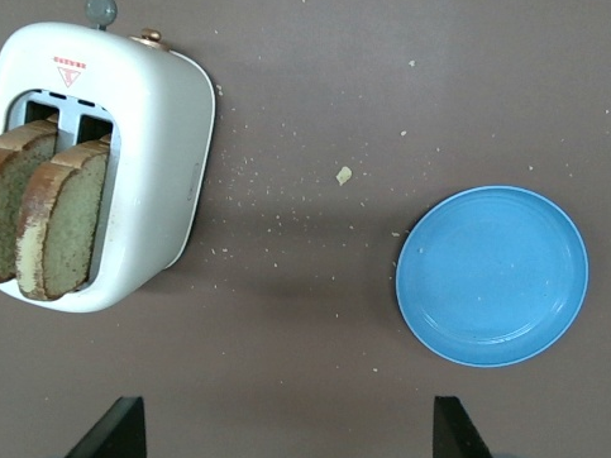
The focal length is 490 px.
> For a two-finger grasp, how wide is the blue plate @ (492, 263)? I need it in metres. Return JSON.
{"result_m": 0.197}
